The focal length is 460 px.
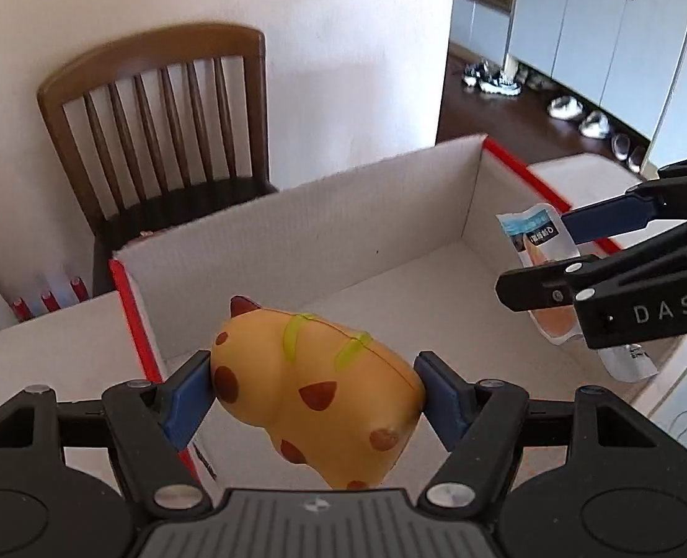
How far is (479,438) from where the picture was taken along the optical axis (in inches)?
3.09

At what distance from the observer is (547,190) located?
0.295 m

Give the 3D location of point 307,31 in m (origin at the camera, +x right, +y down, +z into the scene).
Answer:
(-0.075, -0.554, 0.935)

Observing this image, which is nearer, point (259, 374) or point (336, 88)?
point (259, 374)

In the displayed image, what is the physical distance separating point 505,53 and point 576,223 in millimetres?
2628

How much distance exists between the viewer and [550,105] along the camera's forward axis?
2237 mm

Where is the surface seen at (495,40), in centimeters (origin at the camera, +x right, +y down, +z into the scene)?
(92.3, -139.4, 239.1)

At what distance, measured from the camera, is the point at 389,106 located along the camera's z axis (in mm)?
1211

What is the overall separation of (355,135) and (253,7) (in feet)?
1.562

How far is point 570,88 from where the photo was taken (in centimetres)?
209.5

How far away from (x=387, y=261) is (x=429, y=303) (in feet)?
0.163

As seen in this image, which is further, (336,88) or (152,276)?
(336,88)

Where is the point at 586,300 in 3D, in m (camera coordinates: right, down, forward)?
(0.077, 0.008, 0.134)

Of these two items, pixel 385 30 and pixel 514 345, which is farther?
pixel 385 30

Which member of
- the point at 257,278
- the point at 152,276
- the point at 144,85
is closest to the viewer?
the point at 152,276

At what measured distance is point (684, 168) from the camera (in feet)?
0.595

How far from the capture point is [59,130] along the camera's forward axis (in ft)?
2.387

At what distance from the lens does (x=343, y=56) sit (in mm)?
1025

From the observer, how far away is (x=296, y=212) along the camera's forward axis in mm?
298

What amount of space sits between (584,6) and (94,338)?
2.410m

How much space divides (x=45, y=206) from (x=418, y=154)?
91.9 centimetres

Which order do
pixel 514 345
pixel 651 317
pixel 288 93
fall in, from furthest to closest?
pixel 288 93 → pixel 514 345 → pixel 651 317

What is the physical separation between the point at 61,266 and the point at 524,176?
3.573ft
